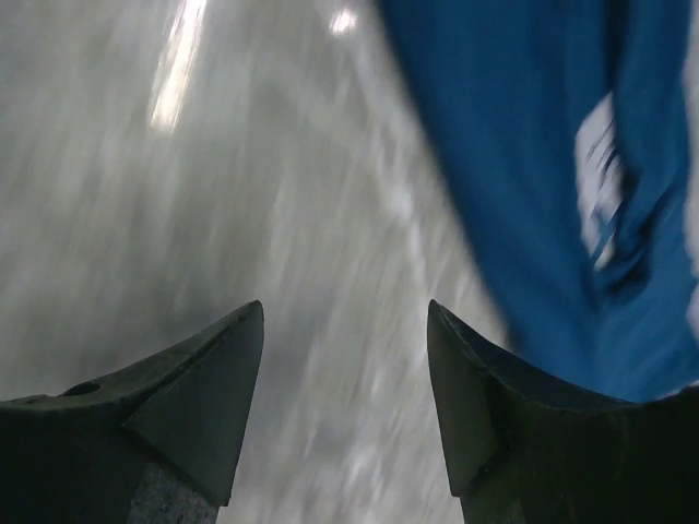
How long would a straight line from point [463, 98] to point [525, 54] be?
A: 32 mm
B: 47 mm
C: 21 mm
B
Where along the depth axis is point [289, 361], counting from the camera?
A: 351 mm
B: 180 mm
B
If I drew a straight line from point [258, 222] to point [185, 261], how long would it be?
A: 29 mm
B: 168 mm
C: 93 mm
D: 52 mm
A
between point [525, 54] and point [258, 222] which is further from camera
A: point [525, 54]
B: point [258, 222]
A
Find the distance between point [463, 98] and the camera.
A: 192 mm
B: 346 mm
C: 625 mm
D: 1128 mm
A
